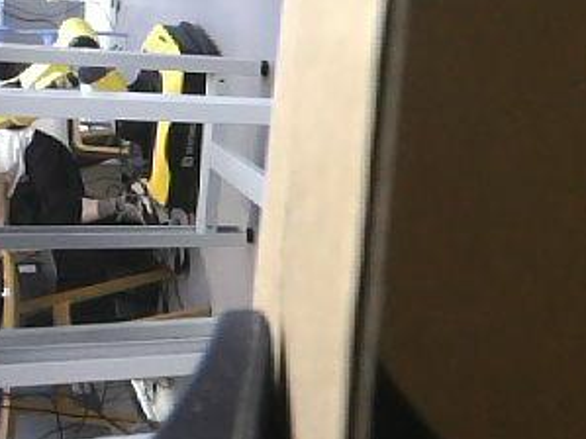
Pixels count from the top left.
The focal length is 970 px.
range to the surface at 100,157 (metres) = 4.3
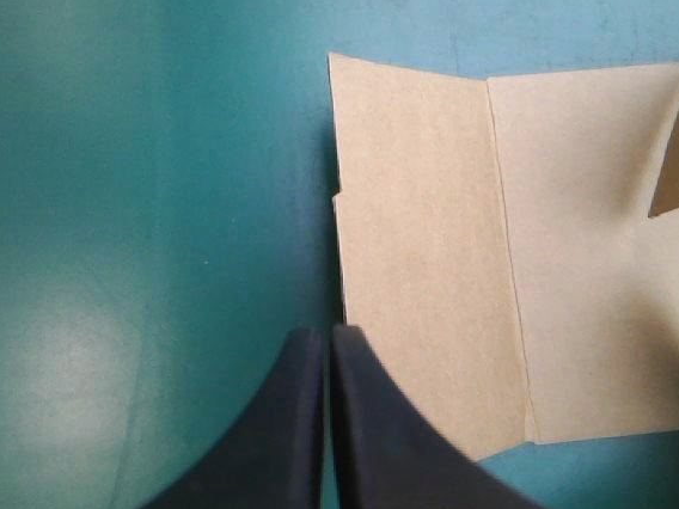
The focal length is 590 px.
range to the surface at 279,298 (metres) = 0.3
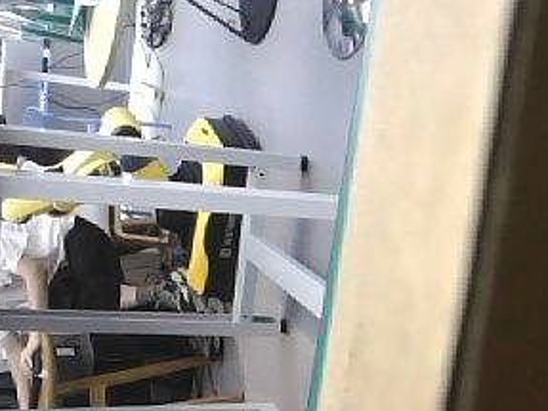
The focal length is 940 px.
range to the surface at 335,142 (metres) = 3.1
